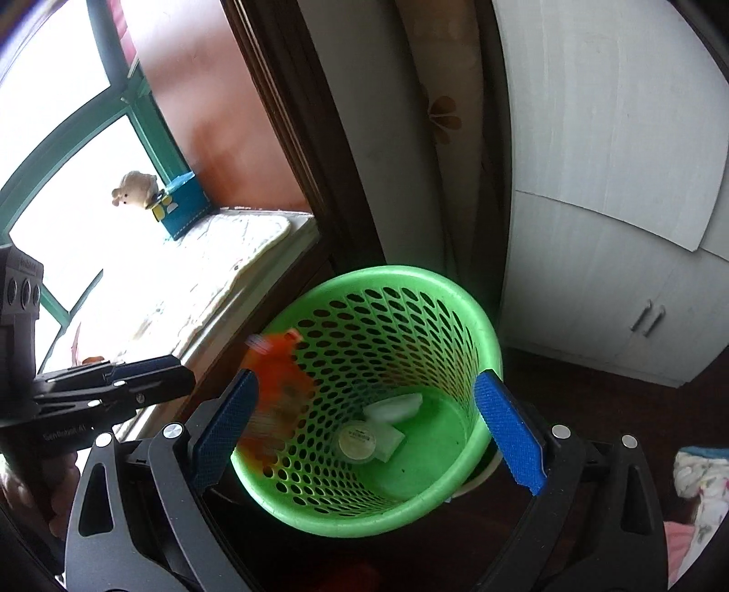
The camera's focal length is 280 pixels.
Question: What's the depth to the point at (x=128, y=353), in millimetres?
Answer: Roughly 274 millimetres.

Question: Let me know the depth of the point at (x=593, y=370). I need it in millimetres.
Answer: It's 566 millimetres away.

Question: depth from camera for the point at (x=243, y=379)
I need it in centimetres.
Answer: The depth is 9.9 centimetres.

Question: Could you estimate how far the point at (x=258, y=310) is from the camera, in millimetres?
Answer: It's about 308 millimetres away.

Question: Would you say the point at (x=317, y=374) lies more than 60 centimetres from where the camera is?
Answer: No.

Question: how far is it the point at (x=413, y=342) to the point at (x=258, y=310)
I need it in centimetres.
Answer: It's about 20.1 centimetres.

